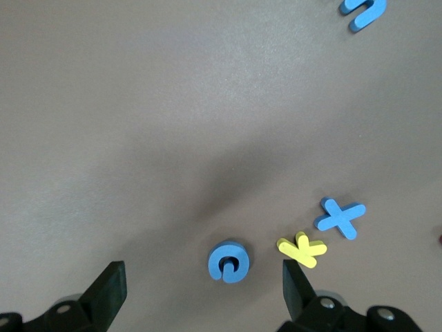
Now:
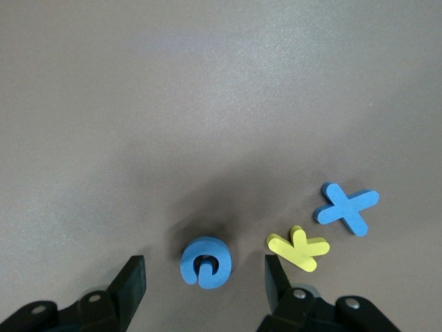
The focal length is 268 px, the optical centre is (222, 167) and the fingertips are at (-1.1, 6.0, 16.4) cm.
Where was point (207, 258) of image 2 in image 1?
[229, 259]
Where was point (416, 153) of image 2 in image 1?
[394, 174]
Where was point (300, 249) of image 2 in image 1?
[303, 250]
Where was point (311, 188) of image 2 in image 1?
[311, 201]
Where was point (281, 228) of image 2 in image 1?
[288, 233]
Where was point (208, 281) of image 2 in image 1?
[231, 276]
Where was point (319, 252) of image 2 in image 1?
[318, 253]
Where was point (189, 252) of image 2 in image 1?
[215, 254]
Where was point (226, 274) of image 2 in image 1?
[245, 270]
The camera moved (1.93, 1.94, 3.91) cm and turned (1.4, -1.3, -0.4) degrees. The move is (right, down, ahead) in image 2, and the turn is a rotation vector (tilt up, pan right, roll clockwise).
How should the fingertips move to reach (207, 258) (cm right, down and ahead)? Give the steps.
Same point in image 1: (229, 259)
Lens distortion: small
Corrected for the turn = (229, 259) rotated by (-1.4, 1.3, 0.4) degrees = (235, 267)
Disparity in x = 235 - 207 = 28 px
Pixels from centre = 235 - 222 = 13 px
Depth = (focal length * move right - pixels from centre * move ahead) / disparity = (268 * 1.93 - 13 * 3.91) / 28 = (517.24 - 50.83) / 28 = 466.41 / 28 = 16.7 cm
Right of the camera = (x - centre x) * depth / focal length = (207 - 222) * 16.7 / 268 = -0.9 cm
Down from the camera = (y - centre y) * depth / focal length = (258 - 167) * 16.7 / 268 = 5.7 cm
From the fingertips = (right, down, depth) - fingertips = (-0.9, 5.7, 16.7) - (-1.1, 6.0, 16.4) = (0.2, -0.3, 0.3) cm
Between the fingers? yes
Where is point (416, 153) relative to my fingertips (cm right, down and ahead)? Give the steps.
Same point in image 1: (394, 174)
Lens distortion: small
Corrected for the turn = (394, 174) rotated by (-1.4, 1.3, 0.4) degrees = (403, 182)
Disparity in y = 182 - 153 = 29 px
Pixels from centre = 182 - 167 = 15 px
Depth = (focal length * move down - pixels from centre * move ahead) / disparity = (268 * 1.94 - 15 * 3.91) / 29 = (519.92 - 58.65) / 29 = 461.27 / 29 = 15.9 cm
Right of the camera = (x - centre x) * depth / focal length = (416 - 222) * 15.9 / 268 = 11.5 cm
Down from the camera = (y - centre y) * depth / focal length = (153 - 167) * 15.9 / 268 = -0.8 cm
From the fingertips = (right, down, depth) - fingertips = (11.5, -0.8, 15.9) - (-1.1, 6.0, 16.4) = (12.6, -6.8, -0.5) cm
Between the fingers? no
